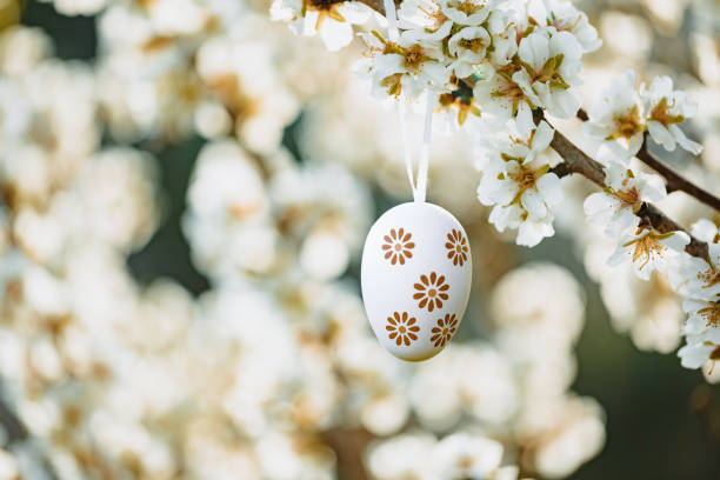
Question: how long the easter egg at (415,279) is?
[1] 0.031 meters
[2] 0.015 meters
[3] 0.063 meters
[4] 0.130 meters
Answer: 3

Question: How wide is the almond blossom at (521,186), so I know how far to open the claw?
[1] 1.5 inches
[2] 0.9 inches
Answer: 1

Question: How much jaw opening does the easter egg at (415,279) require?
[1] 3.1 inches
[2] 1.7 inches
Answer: 2

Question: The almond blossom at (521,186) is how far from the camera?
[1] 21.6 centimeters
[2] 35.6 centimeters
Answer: 2

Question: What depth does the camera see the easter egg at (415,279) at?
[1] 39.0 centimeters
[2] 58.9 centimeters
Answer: 1

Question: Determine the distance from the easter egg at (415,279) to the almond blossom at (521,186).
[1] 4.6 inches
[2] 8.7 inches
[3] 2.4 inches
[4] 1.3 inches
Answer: 3

